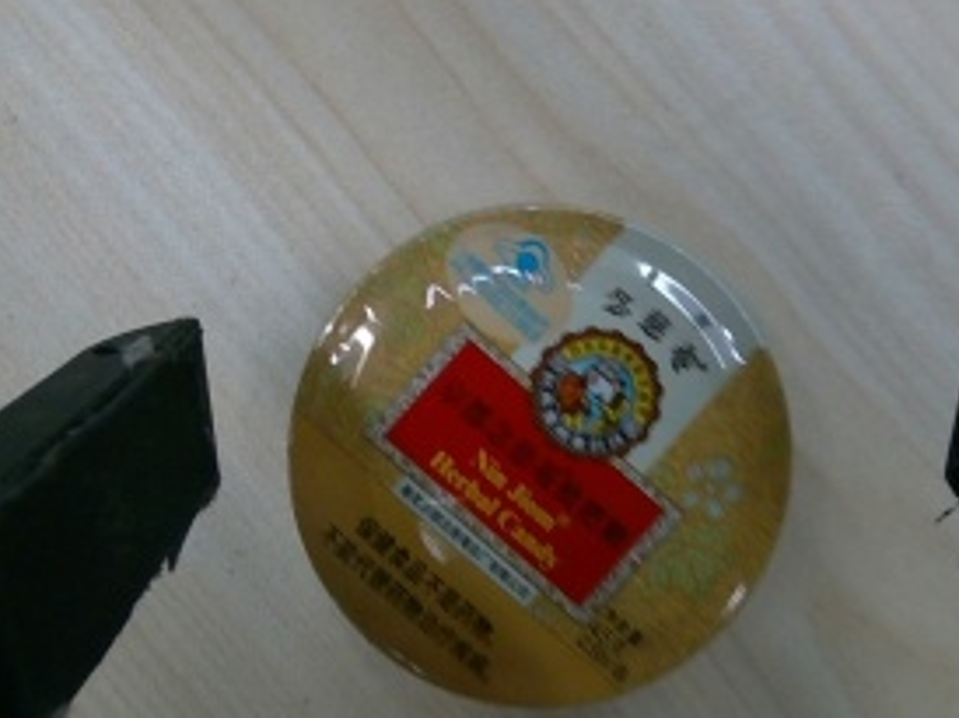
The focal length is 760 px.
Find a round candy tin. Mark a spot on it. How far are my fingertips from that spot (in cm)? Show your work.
Where the fingertips would meet: at (573, 341), depth: about 11.2 cm
Round candy tin: at (537, 450), depth: about 10.0 cm
Ahead = object depth - fingertip depth = 10.0 - 11.2 = -1.2 cm
Right of the fingertips: about -0.6 cm
Down from the fingertips: about 1.4 cm
Straight-line distance = sqrt(ahead^2 + right^2 + down^2) = sqrt((-1.2)^2 + (-0.6)^2 + 1.4^2) = 1.9 cm
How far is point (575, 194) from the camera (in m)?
0.125
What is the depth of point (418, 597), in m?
0.101
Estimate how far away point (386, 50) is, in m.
0.124
